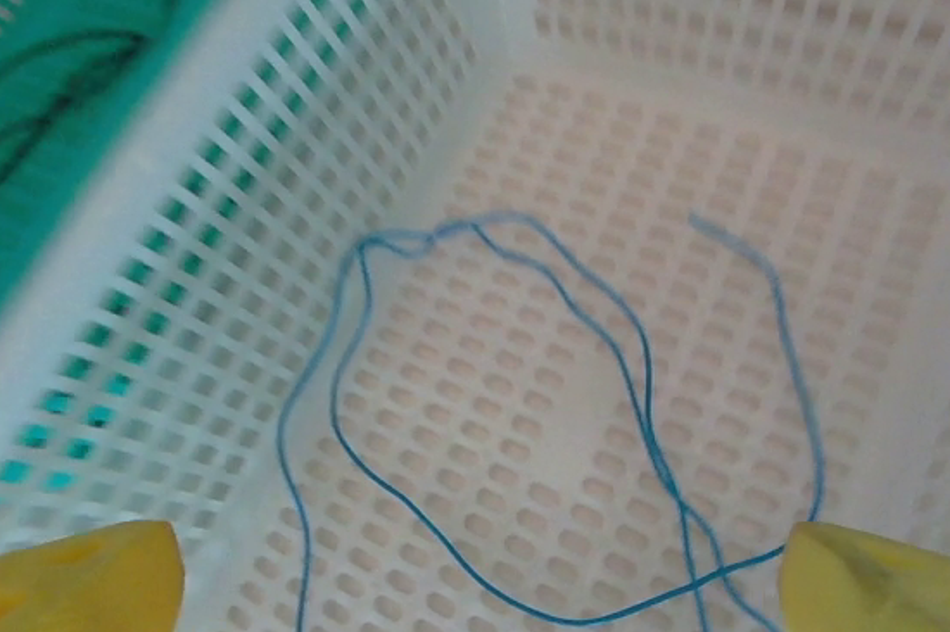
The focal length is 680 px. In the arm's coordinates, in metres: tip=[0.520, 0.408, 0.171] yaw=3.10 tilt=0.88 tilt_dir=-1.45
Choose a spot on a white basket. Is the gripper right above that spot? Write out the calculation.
White basket: at (795, 71)
Spot straight below the gripper: (561, 579)
Gap right in the image ≈ 0.094 m
Gap up in the image ≈ 0.171 m
Image right, in the arm's axes = (cos(yaw), sin(yaw)) = (cos(3.10), sin(3.10)) = (-0.999, 0.042)
Image up, in the arm's axes = (-sin(yaw), cos(yaw)) = (-0.042, -0.999)
Move = gap right × image right + gap up × image up = 0.094 × (-0.999, 0.042) + 0.171 × (-0.042, -0.999) = (-0.101, -0.167) m
Target = tip + move = (0.520, 0.408) + (-0.101, -0.167) = (0.419, 0.241) m
Distance to move = √((-0.101)² + (-0.167)²) = 0.195 m
Lined up (within 0.02 m)? 0.195 ≥ 0.02, so no
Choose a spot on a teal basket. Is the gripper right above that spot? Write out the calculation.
Teal basket: at (57, 2)
Spot straight below the gripper: (561, 579)
Gap right in the image ≈ -0.267 m
Gap up in the image ≈ 0.299 m
Image right, in the arm's axes = (cos(yaw), sin(yaw)) = (cos(3.10), sin(3.10)) = (-0.999, 0.042)
Image up, in the arm's axes = (-sin(yaw), cos(yaw)) = (-0.042, -0.999)
Move = gap right × image right + gap up × image up = -0.267 × (-0.999, 0.042) + 0.299 × (-0.042, -0.999) = (0.254, -0.310) m
Target = tip + move = (0.520, 0.408) + (0.254, -0.310) = (0.774, 0.098) m
Distance to move = √(0.254² + (-0.310)²) = 0.401 m
Lined up (within 0.02 m)? 0.401 ≥ 0.02, so no
